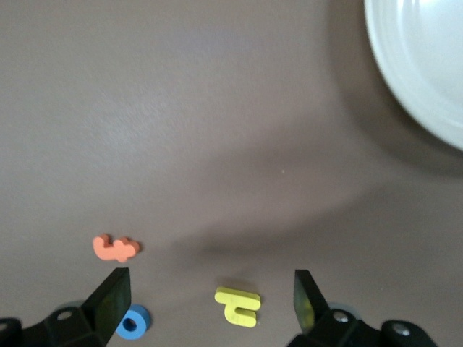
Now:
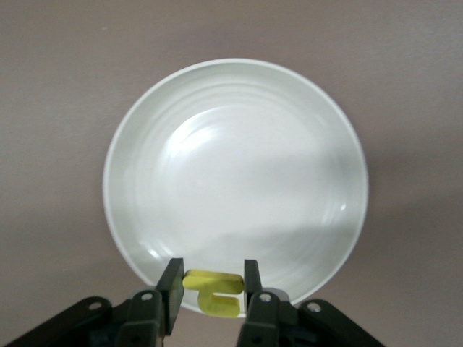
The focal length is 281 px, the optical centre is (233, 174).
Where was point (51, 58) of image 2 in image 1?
out of view
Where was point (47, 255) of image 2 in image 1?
[259, 155]
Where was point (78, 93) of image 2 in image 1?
out of view
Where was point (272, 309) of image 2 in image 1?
on the gripper
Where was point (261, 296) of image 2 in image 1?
on the gripper
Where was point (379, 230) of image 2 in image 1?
out of view
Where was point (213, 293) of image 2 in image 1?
moved
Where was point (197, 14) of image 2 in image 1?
out of view
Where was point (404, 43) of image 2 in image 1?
out of view
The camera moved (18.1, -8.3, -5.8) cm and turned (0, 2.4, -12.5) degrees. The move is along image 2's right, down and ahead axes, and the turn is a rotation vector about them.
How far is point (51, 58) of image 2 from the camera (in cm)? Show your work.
Same point in image 1: out of view, so can't triangulate
Estimated depth: about 22.7 cm
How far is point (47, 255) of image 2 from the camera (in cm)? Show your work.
Same point in image 1: (259, 155)
Lens distortion: small
Corrected for the turn = (259, 155) rotated by (0, -2.4, 12.5) degrees = (251, 160)
Parallax in x = 251 - 47 = 204 px
Pixels from centre = 251 - 233 = 18 px
Depth = (focal length * move right - pixels from centre * move ahead) / parallax = (281 * 18.1 - 18 * (-5.8)) / 204 = (5086.1 - (-104.4)) / 204 = 5190.5 / 204 = 25.4 cm
